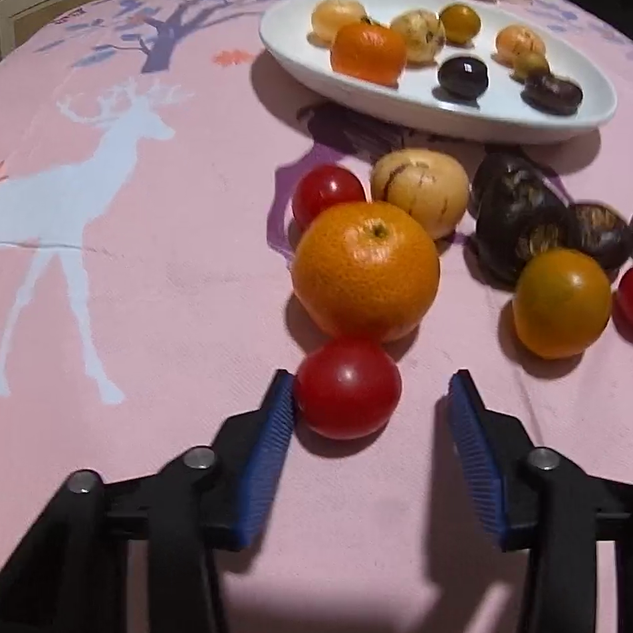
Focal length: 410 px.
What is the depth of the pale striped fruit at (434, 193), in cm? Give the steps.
Physical size ~ 3.9 cm
Endpoints: (381, 157), (464, 213)
Size in pixels = sqrt((464 - 381)**2 + (213 - 157)**2) = 100 px
Distance = focal length * physical size / size in pixels = 410 * 3.9 / 100 = 16.0 cm
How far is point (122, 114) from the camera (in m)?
0.211
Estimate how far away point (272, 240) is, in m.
0.164
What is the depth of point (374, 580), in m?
0.094
